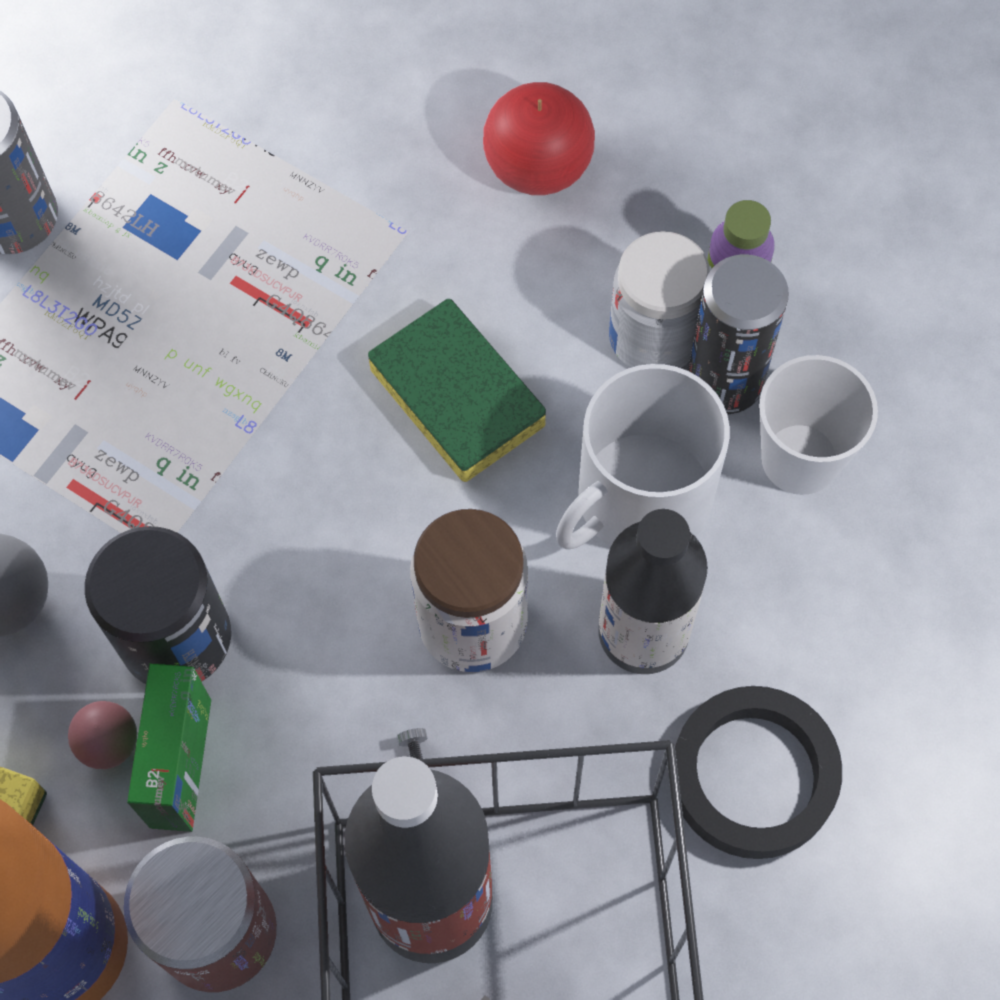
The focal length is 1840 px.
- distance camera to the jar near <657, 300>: 1.19 meters
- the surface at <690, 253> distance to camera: 1.20 meters
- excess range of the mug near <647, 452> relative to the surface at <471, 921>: 0.20 meters
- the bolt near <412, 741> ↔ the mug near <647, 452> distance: 0.26 meters
